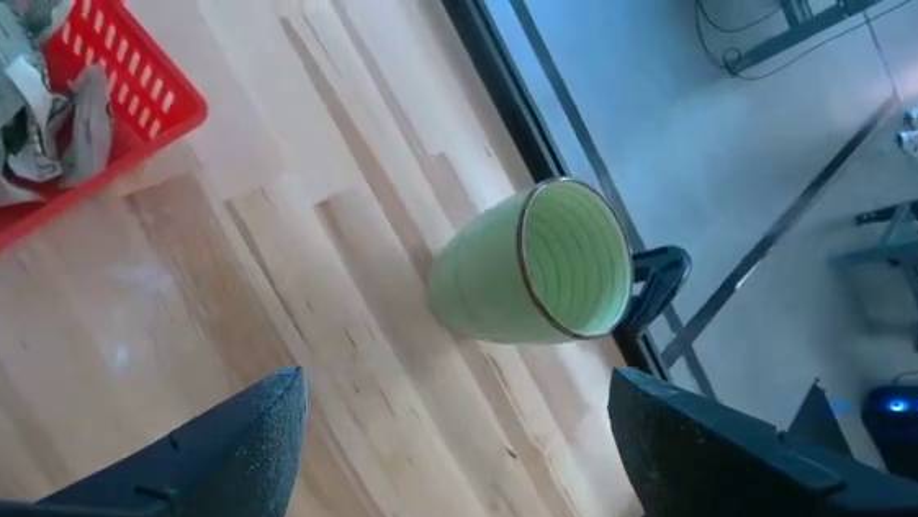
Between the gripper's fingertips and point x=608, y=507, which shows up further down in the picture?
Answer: Point x=608, y=507 is further down in the picture.
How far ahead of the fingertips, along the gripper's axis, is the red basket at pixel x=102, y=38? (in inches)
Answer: 6.7 inches forward.
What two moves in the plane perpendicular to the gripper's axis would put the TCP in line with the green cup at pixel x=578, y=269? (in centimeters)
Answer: To line the gripper up with the green cup at pixel x=578, y=269 in its own frame, it should move 9.0 centimeters to the right and 4.4 centimeters down.
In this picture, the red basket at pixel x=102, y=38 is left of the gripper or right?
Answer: Left, judging by the image.
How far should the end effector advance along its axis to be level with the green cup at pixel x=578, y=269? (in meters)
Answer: About 0.218 meters.
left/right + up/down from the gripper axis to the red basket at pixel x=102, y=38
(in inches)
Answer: You'd move 6.0 inches to the left and 3.2 inches up.
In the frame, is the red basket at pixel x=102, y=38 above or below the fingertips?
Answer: The red basket at pixel x=102, y=38 appears above the fingertips in the frame.
